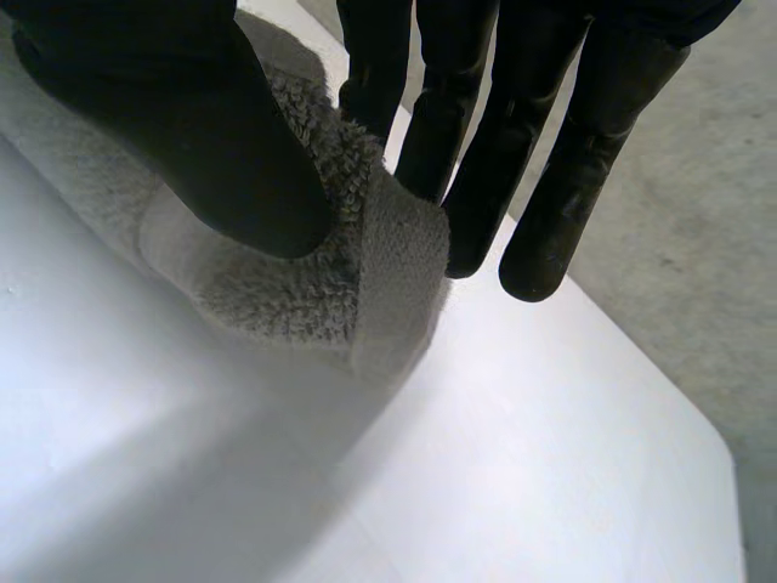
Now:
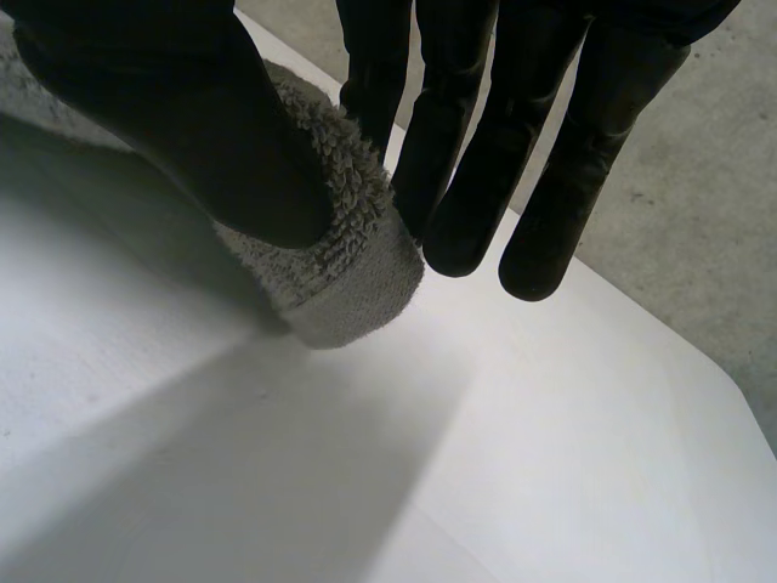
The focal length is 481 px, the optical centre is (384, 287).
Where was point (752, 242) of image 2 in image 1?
[771, 325]
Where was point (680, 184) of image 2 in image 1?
[711, 259]
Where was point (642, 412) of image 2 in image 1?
[612, 483]
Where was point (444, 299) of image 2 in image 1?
[453, 368]
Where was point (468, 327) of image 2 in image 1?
[468, 397]
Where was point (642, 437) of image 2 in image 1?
[602, 509]
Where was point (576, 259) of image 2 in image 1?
[599, 309]
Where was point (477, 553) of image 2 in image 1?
out of view
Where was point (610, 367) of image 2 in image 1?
[594, 436]
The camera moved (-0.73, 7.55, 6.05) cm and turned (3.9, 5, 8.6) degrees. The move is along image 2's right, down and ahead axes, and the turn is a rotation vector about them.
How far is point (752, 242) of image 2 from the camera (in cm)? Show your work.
In image 1: (771, 325)
Lens distortion: small
Without the rotation = (771, 325) rotated by (-3.9, -5, -8.6) degrees = (711, 303)
Shift in y = 303 − 242 = 61 px
Pixels from centre = 303 − 287 = 16 px
Depth = (focal length × move down − pixels from centre × move ahead) ÷ shift = (481 × 7.55 − 16 × 6.05) ÷ 61 = (3631.55 − 96.8) ÷ 61 = 3534.75 ÷ 61 = 57.9 cm
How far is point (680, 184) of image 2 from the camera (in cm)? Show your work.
In image 1: (711, 259)
Lens distortion: small
Without the rotation = (711, 259) rotated by (-3.9, -5, -8.6) degrees = (647, 249)
Shift in y = 249 − 184 = 65 px
Pixels from centre = 249 − 287 = -38 px
Depth = (focal length × move down − pixels from centre × move ahead) ÷ shift = (481 × 7.55 − (-38) × 6.05) ÷ 65 = (3631.55 − (-229.9)) ÷ 65 = 3861.45 ÷ 65 = 59.4 cm
